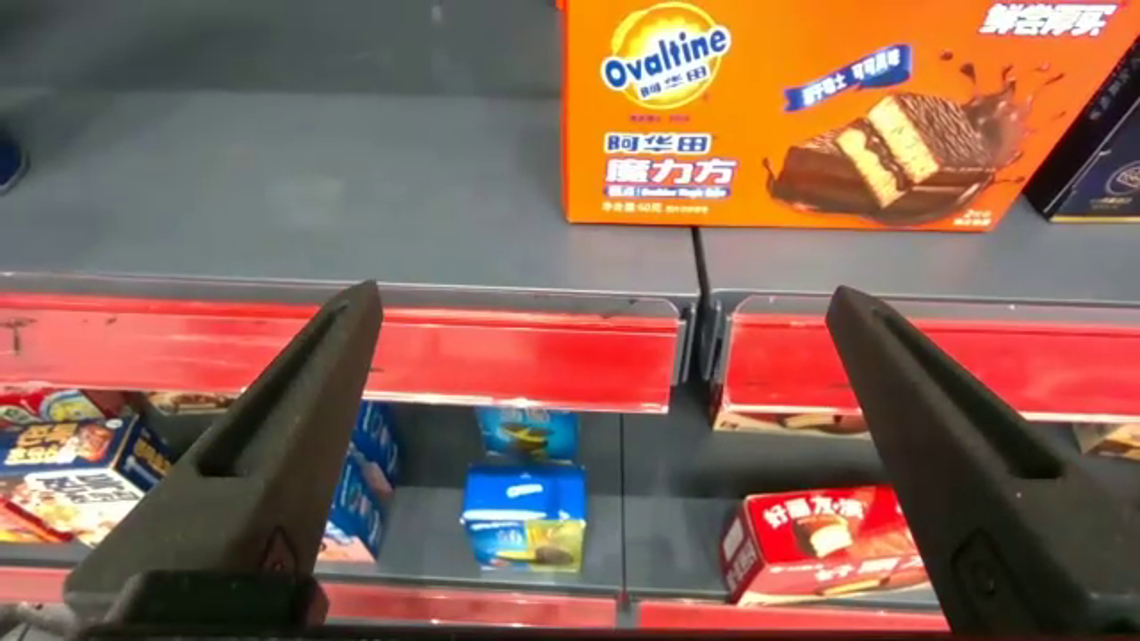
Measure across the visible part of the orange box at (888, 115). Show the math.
Physical span ≈ 18.2 cm
Edges: (565, 115), (1076, 115)
Span in pixels = 1076 - 565 = 511 px
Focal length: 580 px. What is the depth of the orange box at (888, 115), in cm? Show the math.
Distance = focal length × physical span / span in pixels = 580 × 18.2 / 511 = 20.7 cm
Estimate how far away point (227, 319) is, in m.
0.232
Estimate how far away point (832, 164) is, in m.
0.226
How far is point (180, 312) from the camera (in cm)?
23.2
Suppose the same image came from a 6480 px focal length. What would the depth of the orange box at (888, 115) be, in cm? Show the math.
Distance = focal length × physical span / span in pixels = 6480 × 18.2 / 511 = 230.8 cm
